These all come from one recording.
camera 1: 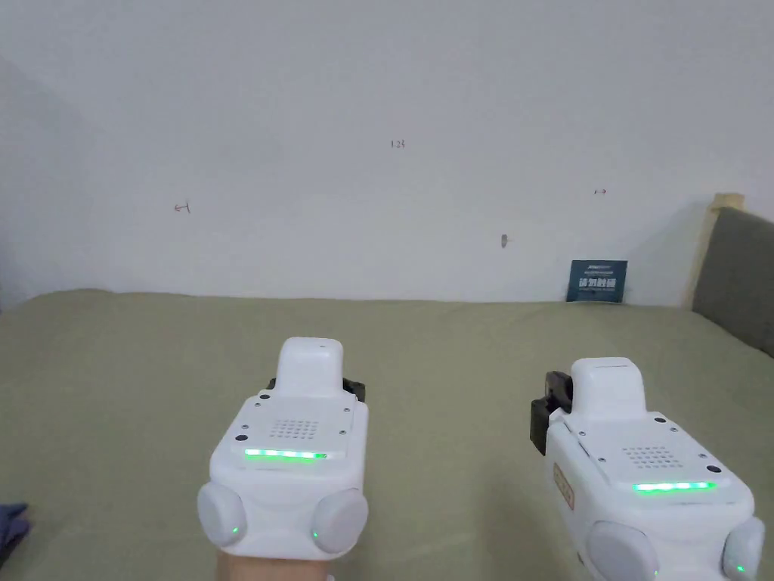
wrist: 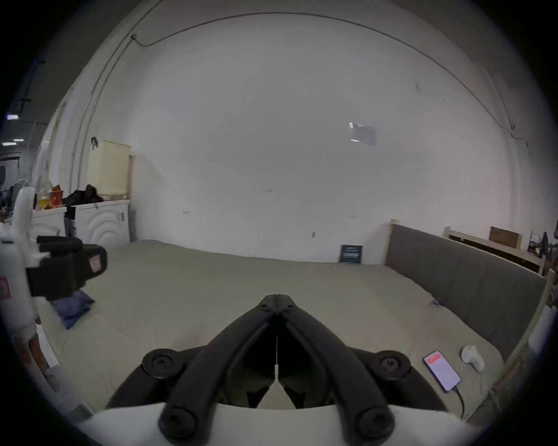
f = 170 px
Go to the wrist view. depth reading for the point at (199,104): 102.5 cm
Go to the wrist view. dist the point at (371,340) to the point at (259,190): 103.1 cm
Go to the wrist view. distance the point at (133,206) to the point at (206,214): 83.7 cm
